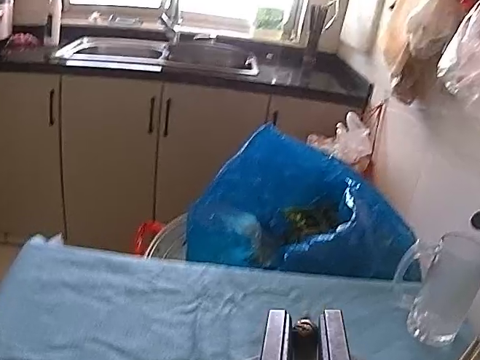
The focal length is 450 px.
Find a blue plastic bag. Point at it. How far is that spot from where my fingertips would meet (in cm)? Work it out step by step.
Where the fingertips would meet: pixel (305, 324), depth: about 13.1 cm
Blue plastic bag: pixel (238, 224), depth: about 88.9 cm
Ahead = object depth - fingertip depth = 88.9 - 13.1 = 75.8 cm
Right of the fingertips: about -13.4 cm
Down from the fingertips: about 0.0 cm
Total distance = sqrt(ahead^2 + right^2 + down^2) = sqrt(75.8^2 + (-13.4)^2 + 0.0^2) = 77.0 cm
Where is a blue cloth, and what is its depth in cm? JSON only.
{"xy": [92, 343], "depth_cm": 48.3}
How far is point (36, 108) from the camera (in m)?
1.35
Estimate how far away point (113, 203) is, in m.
1.58
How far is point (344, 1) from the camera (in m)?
1.72
